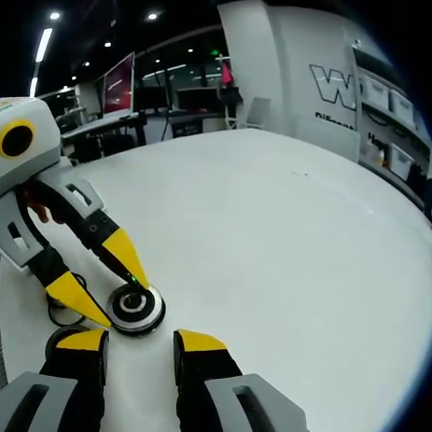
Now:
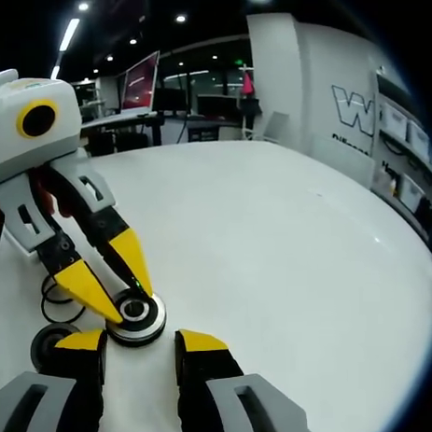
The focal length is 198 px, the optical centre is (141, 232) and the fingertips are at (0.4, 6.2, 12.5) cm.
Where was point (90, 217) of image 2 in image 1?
[82, 223]
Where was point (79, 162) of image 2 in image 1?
[65, 171]
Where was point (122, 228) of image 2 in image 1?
[113, 229]
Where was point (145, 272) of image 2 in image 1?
[139, 268]
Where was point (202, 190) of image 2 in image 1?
[191, 184]
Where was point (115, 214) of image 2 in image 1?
[104, 216]
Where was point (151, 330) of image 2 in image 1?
[150, 319]
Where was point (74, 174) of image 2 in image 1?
[60, 184]
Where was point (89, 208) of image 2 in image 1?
[79, 214]
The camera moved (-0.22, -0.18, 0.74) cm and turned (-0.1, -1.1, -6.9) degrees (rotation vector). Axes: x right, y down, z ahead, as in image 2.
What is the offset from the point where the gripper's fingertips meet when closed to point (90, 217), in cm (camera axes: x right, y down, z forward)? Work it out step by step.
Match in image 1: (82, 223)
Lens distortion: small
With the camera's turn undone = (82, 223) rotated by (0.1, 1.1, 6.9) degrees = (88, 216)
Parallax in x = 88 - 90 = -2 px, too small to triangulate
Depth by eye ~ 13.1 cm
Right of the camera = (x - centre x) * depth / focal length = (90 - 141) * 13.1 / 198 = -3.4 cm
Down from the camera = (y - centre y) * depth / focal length = (217 - 232) * 13.1 / 198 = -1.0 cm
From the fingertips = (right, down, depth) - fingertips = (-3.4, -1.0, 13.1) - (0.4, 6.2, 12.5) = (-3.8, -7.2, 0.6) cm
Would the fingertips close on that exact spot? no
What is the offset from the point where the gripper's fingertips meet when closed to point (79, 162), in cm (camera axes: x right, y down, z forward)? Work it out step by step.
Match in image 1: (65, 171)
Lens distortion: too large to triangulate
Depth by eye ~ 13.8 cm
Right of the camera ~ -4.7 cm
Down from the camera ~ -5.3 cm
From the fingertips = (right, down, depth) - fingertips = (-4.7, -5.3, 13.8) - (0.4, 6.2, 12.5) = (-5.1, -11.5, 1.3) cm
Would the fingertips close on that exact spot? no
